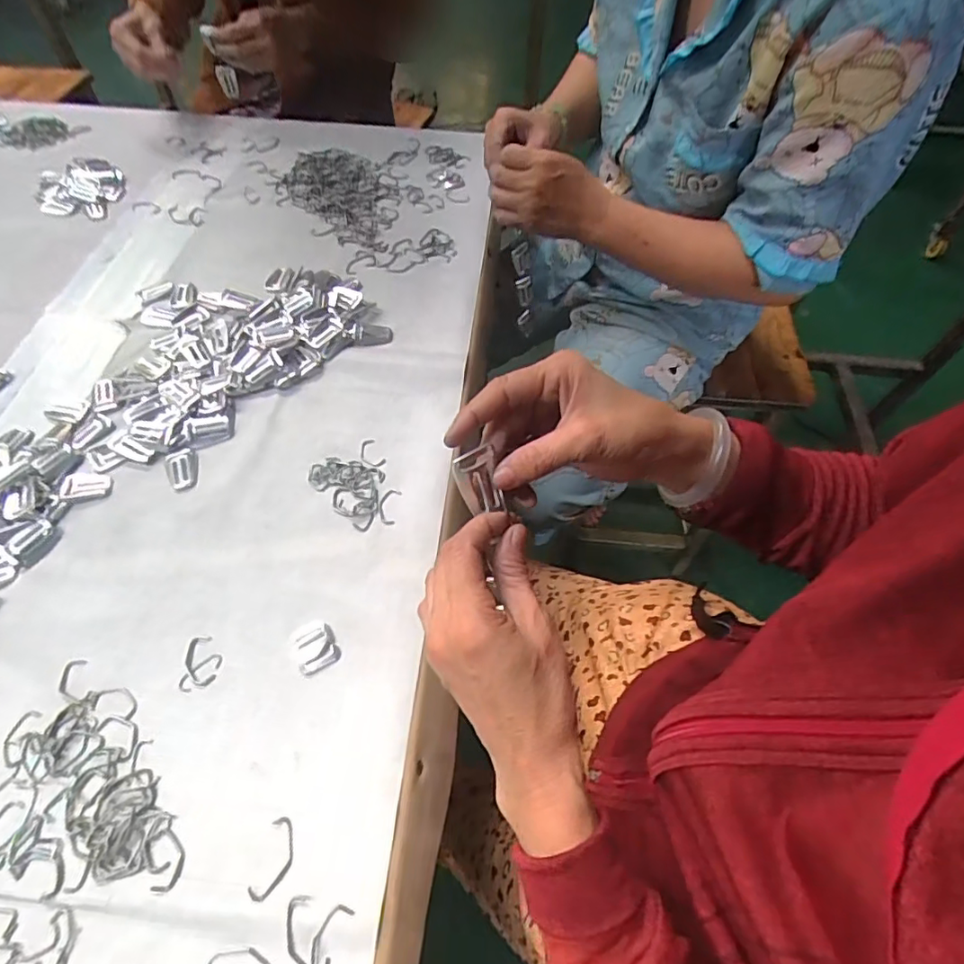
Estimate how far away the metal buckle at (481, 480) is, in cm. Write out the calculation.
Edge pixels: (480, 445), (495, 512)
Actual size: about 3.8 cm
Apparent size = sqrt((495 - 480)^2 + (512 - 445)^2) = 69 px
Focal length: about 550 px
Depth = focal length * actual size / apparent size = 550 * 3.8 / 69 = 30.3 cm
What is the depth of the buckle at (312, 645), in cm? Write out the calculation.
Edge pixels: (291, 657), (335, 635)
Actual size: about 3.8 cm
Apparent size = sqrt((335 - 291)^2 + (657 - 635)^2) = 49 px
Depth = focal length * actual size / apparent size = 550 * 3.8 / 49 = 42.7 cm
